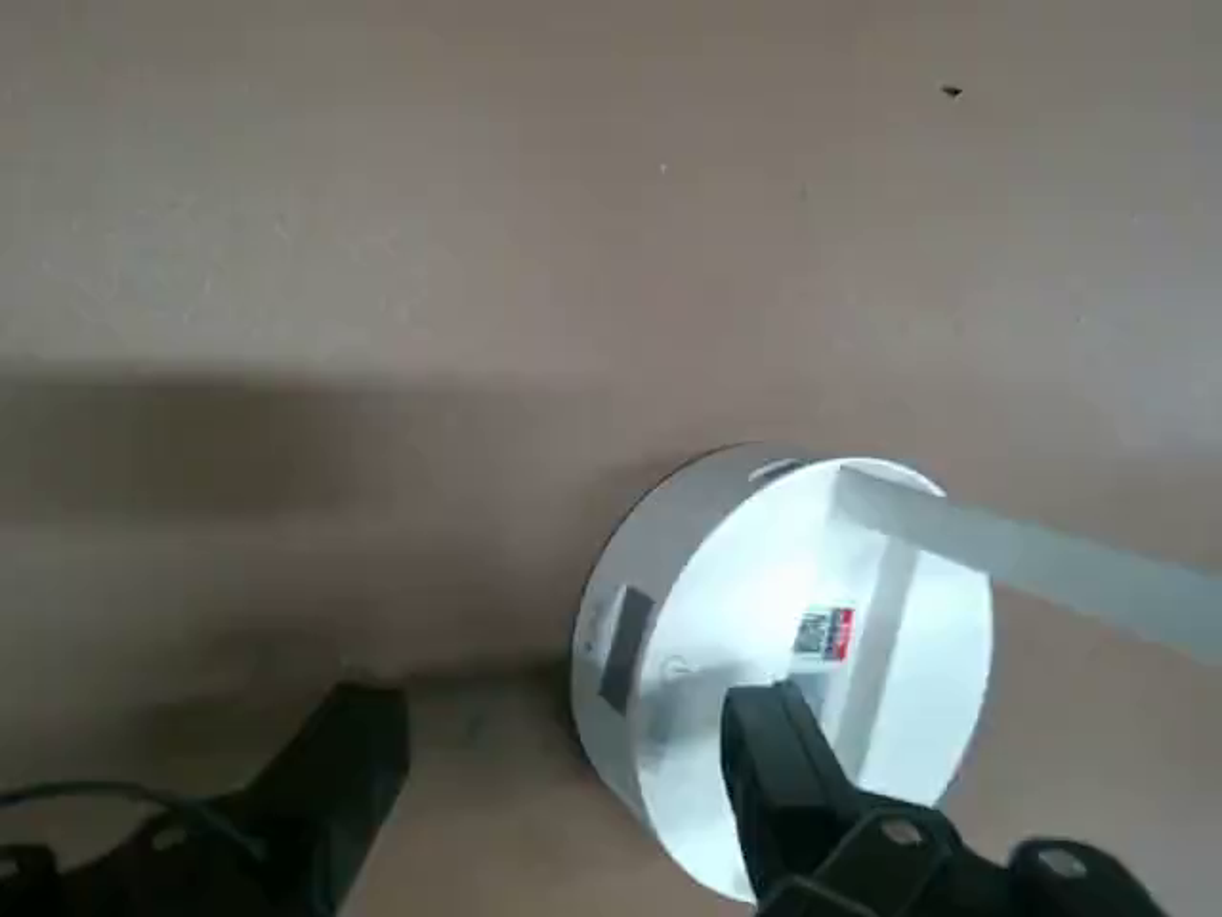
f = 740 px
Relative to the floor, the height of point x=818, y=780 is 9.4 centimetres.
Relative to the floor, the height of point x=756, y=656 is 3.5 centimetres.
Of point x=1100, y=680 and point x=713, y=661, point x=713, y=661 is higher.
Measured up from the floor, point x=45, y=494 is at 0.0 centimetres.
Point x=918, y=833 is 11.3 centimetres above the floor.
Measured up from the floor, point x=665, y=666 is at 3.6 centimetres.
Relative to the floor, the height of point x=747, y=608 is 3.5 centimetres.
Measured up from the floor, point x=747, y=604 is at 3.5 centimetres.
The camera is 17.3 centimetres above the floor.
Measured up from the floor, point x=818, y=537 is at 3.4 centimetres.
